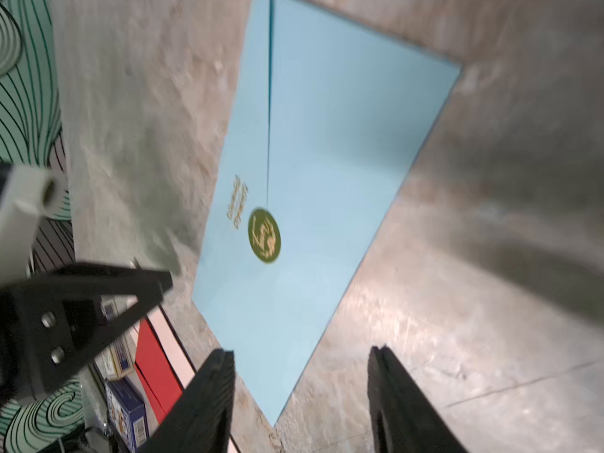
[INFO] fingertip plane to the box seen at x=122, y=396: 0.19m
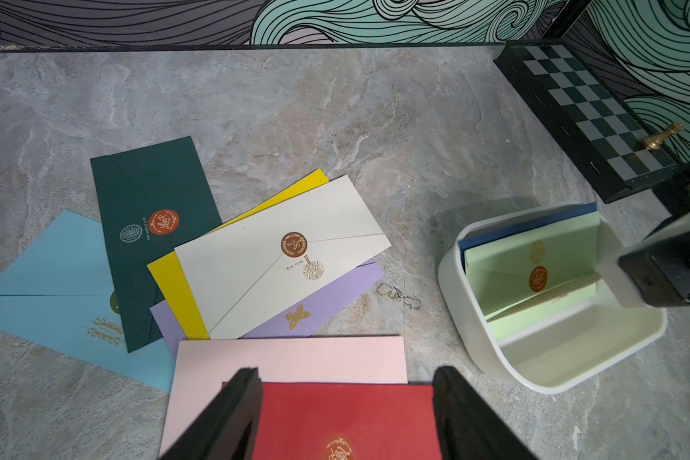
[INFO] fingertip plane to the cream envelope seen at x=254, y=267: 0.18m
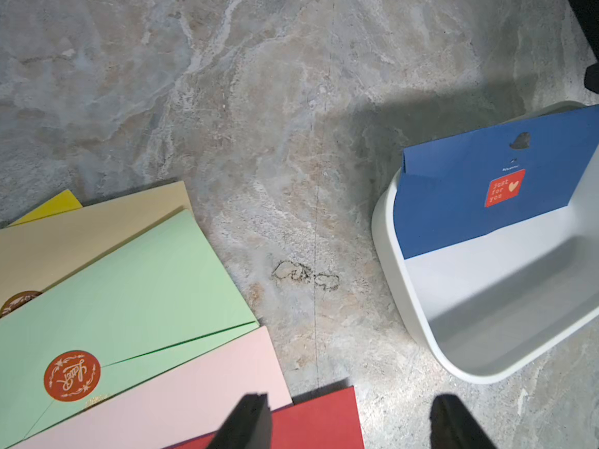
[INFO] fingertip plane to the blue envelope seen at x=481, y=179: 0.19m
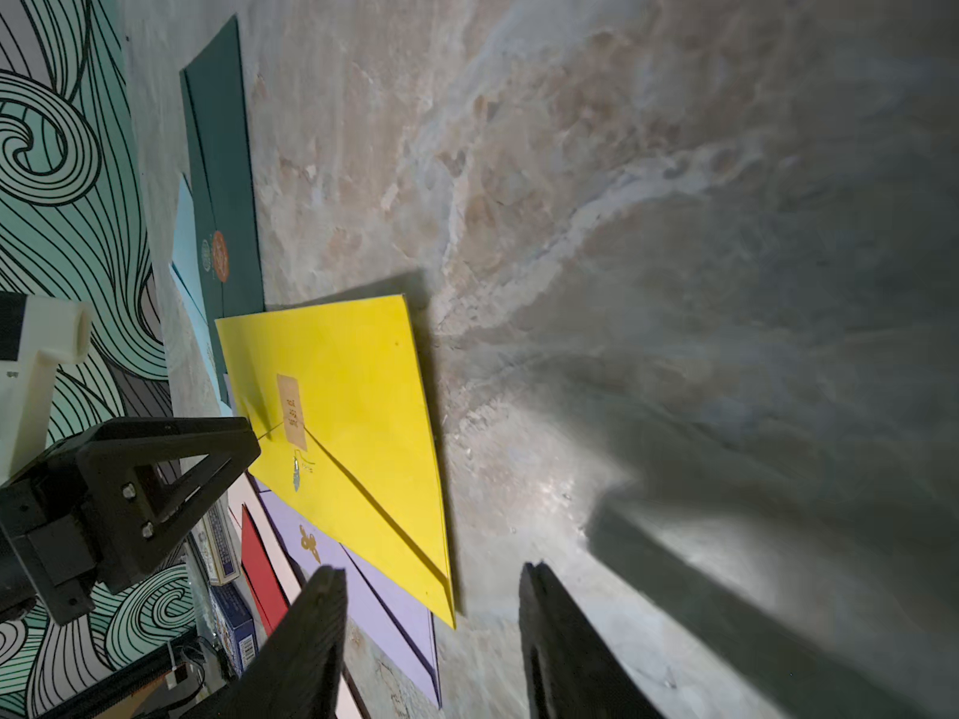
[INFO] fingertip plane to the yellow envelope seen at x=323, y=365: 0.10m
